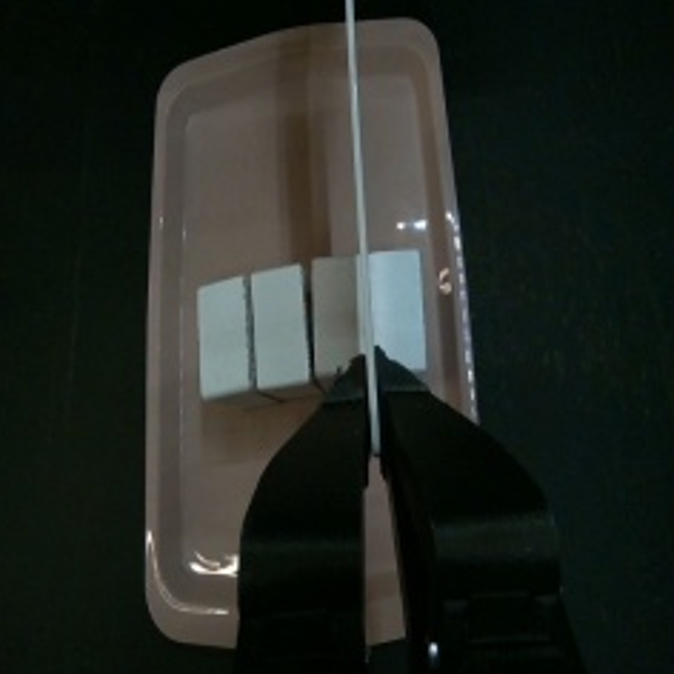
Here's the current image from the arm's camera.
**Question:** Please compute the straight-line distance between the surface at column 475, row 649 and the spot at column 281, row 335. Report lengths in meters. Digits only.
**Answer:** 0.12

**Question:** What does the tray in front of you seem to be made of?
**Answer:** It seems to be made of smooth, shiny plastic.

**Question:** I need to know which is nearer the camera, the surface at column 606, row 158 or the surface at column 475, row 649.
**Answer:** surface at column 475, row 649

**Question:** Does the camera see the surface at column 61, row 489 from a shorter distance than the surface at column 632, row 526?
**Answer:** Nope

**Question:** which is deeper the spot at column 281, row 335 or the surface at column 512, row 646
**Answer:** spot at column 281, row 335

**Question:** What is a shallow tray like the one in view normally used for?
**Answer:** It is normally used for holding or carrying small items.

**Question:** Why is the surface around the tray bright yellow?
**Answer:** The surface around the tray isn't bright yellow; it looks very dark, almost black.

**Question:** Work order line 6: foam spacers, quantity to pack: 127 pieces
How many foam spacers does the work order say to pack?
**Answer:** 127 pieces

